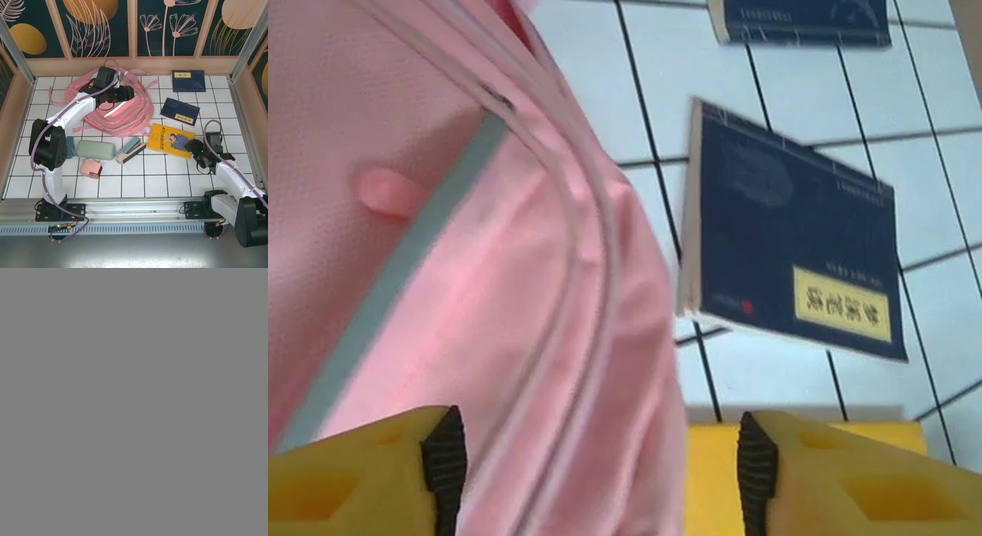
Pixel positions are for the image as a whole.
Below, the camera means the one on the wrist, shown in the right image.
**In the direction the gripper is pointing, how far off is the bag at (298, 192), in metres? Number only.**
0.089

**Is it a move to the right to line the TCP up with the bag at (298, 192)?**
No

